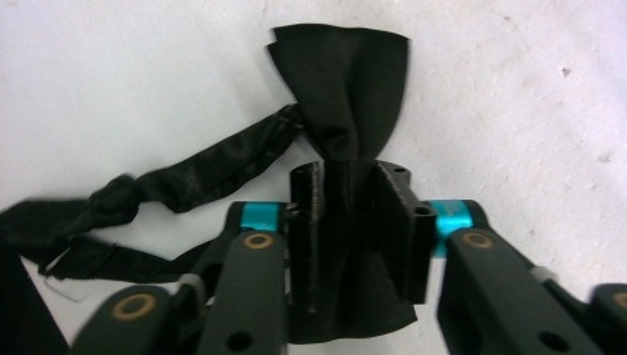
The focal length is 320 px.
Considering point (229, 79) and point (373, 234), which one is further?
point (229, 79)

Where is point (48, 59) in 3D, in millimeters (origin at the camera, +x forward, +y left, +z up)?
(119, 99, 44)

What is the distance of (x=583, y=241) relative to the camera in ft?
0.353

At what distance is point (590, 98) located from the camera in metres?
0.110

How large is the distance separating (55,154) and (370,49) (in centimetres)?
11.8

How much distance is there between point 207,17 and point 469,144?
10.4 cm

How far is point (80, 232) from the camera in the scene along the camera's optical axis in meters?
0.113

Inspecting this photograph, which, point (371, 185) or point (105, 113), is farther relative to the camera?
point (105, 113)

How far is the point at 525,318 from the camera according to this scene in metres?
0.049

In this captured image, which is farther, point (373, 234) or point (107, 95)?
point (107, 95)

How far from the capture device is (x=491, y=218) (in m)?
0.109

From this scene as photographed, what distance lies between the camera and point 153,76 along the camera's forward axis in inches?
4.61

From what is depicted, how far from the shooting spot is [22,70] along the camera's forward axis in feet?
0.392

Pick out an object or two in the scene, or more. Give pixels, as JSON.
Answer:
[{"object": "black bow tie", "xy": [343, 82]}]

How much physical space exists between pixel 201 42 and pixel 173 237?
7.1 centimetres

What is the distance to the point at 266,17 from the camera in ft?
0.381

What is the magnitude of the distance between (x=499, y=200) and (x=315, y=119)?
0.070m

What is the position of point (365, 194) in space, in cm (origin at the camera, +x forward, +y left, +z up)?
(9.4, -1.5, -0.5)
